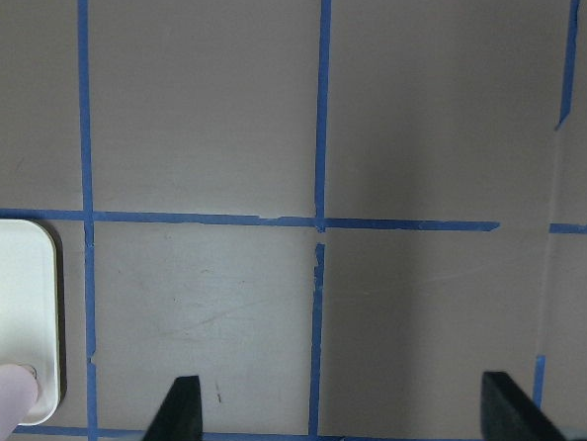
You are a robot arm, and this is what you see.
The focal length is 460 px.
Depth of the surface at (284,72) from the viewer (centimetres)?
45.8cm.

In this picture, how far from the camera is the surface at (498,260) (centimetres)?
47.3cm.

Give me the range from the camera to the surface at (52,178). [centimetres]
47.7cm.

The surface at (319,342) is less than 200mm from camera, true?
No.

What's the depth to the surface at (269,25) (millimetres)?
453mm.

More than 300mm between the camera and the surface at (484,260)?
Yes.

